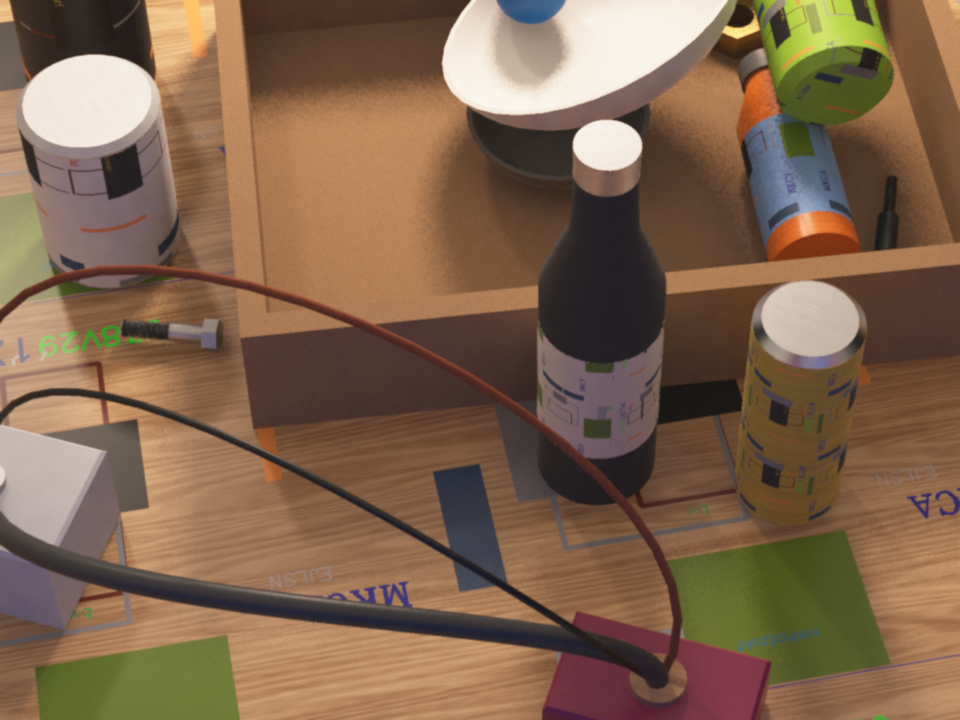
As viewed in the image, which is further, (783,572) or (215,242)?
(215,242)

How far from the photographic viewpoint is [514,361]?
1271 mm

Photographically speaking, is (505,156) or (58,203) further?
(505,156)

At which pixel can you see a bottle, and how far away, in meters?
(601, 326), 1.146 meters

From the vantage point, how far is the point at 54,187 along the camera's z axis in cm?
128.7

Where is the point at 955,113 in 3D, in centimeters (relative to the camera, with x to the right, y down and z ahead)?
(25.2, -13.1, 132.7)

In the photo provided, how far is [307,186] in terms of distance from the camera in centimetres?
138.9

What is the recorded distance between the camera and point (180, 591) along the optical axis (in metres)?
1.060

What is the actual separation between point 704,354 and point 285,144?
0.929 ft

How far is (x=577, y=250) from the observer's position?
1.131 meters

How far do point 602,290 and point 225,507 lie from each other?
0.245 m

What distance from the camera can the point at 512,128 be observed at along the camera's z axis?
1407mm

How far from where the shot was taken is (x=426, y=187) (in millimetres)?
1387

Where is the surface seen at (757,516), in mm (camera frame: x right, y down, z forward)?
(138, 78, 1245)

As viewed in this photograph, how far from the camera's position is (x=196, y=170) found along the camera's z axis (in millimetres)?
1402

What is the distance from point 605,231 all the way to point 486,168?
0.290 m

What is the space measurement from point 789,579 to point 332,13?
45.4 centimetres

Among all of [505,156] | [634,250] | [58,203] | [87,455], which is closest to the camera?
[634,250]
